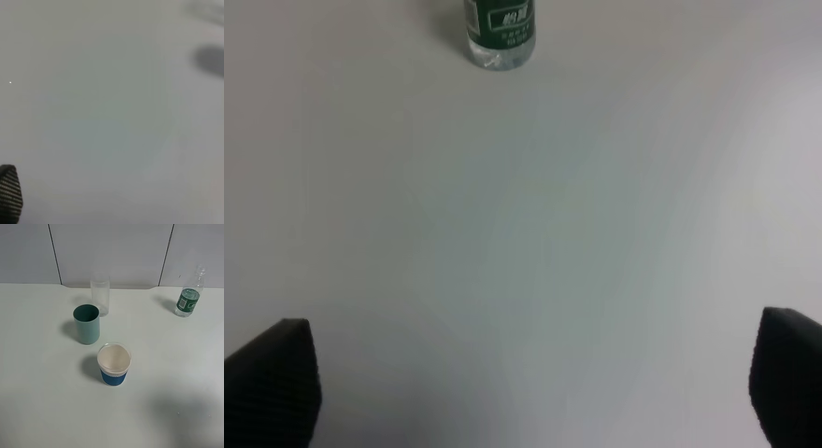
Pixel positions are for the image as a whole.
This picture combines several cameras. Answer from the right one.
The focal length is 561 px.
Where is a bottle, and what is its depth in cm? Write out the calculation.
Position in the image: (498, 32)
Edge pixels: (467, 35), (535, 35)
Size in pixels = 535 − 467 = 68 px
True size ≈ 5.8 cm
Distance = focal length × true size / size in pixels = 561 × 5.8 / 68 = 47.8 cm
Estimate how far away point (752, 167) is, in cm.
41.6
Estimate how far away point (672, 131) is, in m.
0.44
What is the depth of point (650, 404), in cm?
32.0
